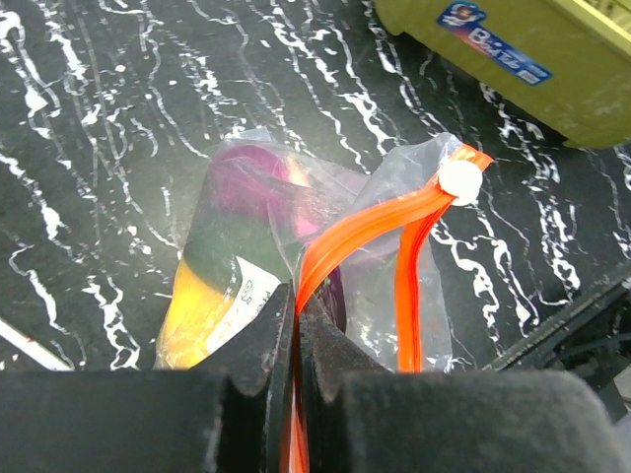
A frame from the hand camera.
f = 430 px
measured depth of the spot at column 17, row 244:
354 mm
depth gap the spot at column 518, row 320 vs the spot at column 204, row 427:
435 mm
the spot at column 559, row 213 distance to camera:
502 mm
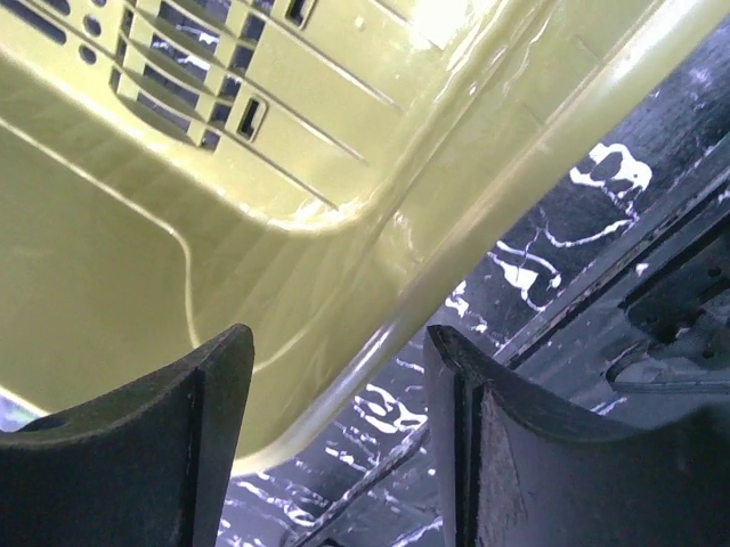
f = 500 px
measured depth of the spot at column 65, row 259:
212 mm
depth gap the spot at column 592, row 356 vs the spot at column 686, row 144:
79 mm
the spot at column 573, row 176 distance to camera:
245 mm
